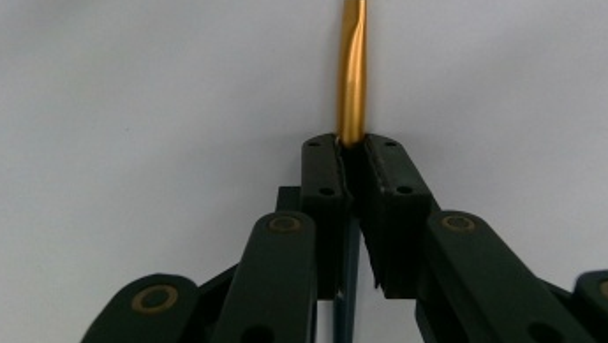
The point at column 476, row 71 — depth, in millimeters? 97 mm
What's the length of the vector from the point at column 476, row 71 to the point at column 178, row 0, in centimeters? 7.6 cm
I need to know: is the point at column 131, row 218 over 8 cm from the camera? yes
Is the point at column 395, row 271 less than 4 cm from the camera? no
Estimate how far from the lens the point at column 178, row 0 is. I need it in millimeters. 91 mm
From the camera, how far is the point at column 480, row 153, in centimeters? 10.5 cm
